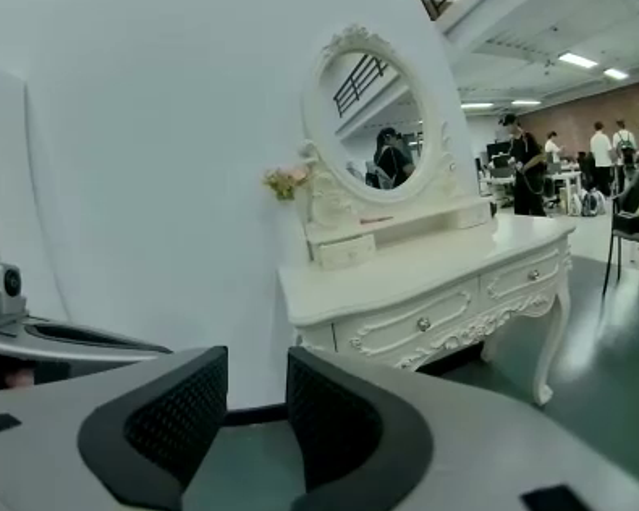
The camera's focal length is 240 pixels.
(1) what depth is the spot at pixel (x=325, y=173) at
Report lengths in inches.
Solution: Approximately 33.2 inches.
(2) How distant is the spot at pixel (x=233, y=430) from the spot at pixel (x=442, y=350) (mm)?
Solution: Just about 1002 millimeters.
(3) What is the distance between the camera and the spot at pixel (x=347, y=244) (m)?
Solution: Its depth is about 0.735 meters.
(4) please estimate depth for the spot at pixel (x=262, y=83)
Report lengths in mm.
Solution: Around 741 millimeters.
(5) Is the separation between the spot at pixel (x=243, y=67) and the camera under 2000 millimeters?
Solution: Yes
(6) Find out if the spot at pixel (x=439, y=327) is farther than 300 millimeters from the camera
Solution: Yes
